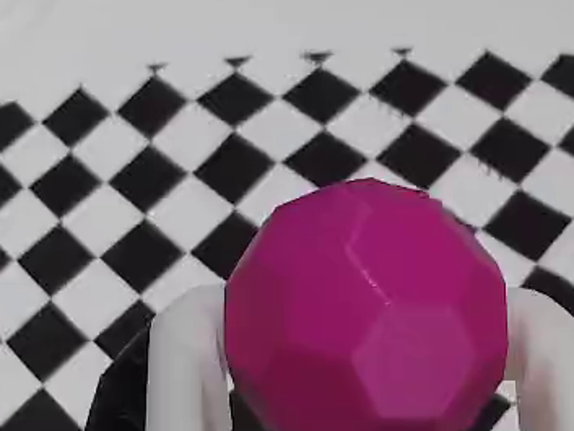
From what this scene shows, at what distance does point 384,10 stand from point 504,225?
0.319 feet

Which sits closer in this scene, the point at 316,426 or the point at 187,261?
the point at 316,426

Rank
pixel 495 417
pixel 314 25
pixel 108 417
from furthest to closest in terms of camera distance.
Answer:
pixel 314 25
pixel 495 417
pixel 108 417

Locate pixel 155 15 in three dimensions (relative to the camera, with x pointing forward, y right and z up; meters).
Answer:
(0.317, -0.050, 0.072)

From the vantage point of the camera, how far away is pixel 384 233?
0.107 meters

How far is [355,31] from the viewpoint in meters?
0.302

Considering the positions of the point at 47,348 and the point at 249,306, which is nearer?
the point at 249,306

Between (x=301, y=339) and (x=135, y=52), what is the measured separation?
0.223 m

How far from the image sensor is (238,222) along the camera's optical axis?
262 millimetres

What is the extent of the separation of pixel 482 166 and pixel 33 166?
145 millimetres

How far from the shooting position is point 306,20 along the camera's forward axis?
1.008ft

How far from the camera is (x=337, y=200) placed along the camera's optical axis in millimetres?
113

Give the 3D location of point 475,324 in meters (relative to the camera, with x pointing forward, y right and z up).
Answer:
(0.104, 0.022, -0.013)

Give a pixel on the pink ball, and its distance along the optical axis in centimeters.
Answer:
[368,321], 10.0 centimeters

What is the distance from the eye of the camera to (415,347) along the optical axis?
0.100 meters

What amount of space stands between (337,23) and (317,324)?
0.218 metres

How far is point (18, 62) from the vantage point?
12.30 inches

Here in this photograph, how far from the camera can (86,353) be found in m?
0.242
